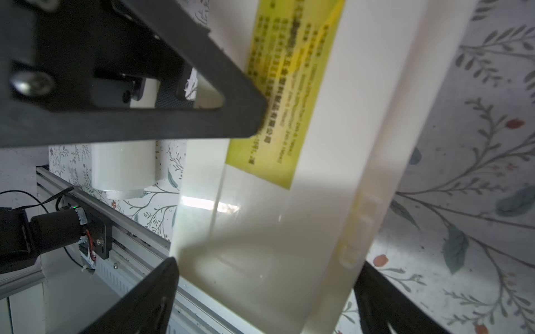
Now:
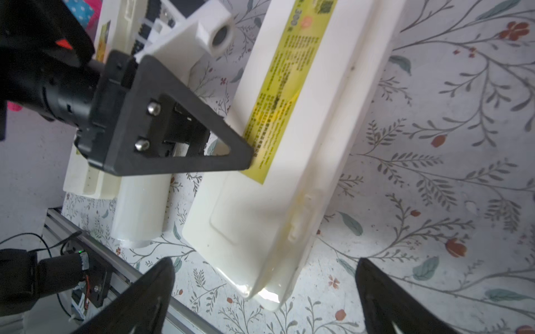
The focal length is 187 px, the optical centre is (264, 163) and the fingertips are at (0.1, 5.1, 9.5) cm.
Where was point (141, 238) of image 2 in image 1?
[130, 187]
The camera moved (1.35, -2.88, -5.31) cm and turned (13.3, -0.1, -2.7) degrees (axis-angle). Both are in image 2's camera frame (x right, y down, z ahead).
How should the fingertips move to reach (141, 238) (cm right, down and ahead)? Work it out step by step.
In image 1: (130, 187)
Lens distortion: small
Without the rotation = (130, 187) rotated by (-13.3, 0.1, 2.7) degrees = (121, 226)
Disparity in x = 121 − 141 = -20 px
Pixels from centre = 121 − 264 = -143 px
Depth = (focal length × move right − pixels from centre × move ahead) ÷ disparity = (187 × 1.35 − (-143) × (-5.31)) ÷ (-20) = (252.45 − 759.33) ÷ (-20) = -506.88 ÷ (-20) = 25.3 cm
Right of the camera ≈ -16.7 cm
Down from the camera ≈ 9.4 cm
From the fingertips = (right, down, depth) − fingertips = (-16.7, 9.4, 25.3) − (0.1, 5.1, 9.5) = (-16.8, 4.3, 15.8) cm
Between the fingers? no
